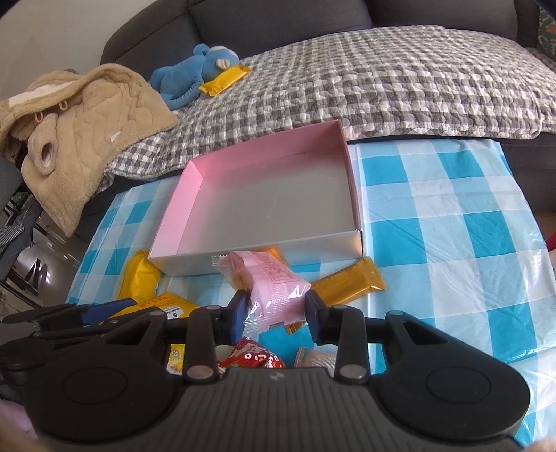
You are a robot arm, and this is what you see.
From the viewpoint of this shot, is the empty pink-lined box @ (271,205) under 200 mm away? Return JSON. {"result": false}
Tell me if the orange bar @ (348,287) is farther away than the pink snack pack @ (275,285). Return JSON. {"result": true}
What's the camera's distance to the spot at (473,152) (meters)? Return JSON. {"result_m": 0.270}
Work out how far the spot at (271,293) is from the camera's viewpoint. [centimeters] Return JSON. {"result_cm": 12.9}
